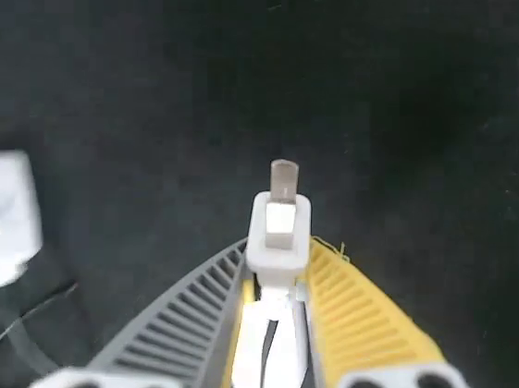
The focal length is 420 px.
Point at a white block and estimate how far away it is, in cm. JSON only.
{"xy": [17, 213], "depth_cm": 21.0}
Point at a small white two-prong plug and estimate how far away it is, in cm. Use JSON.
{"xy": [278, 231], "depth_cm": 10.9}
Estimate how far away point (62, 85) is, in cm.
19.1
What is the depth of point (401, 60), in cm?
15.7
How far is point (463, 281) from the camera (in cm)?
16.9
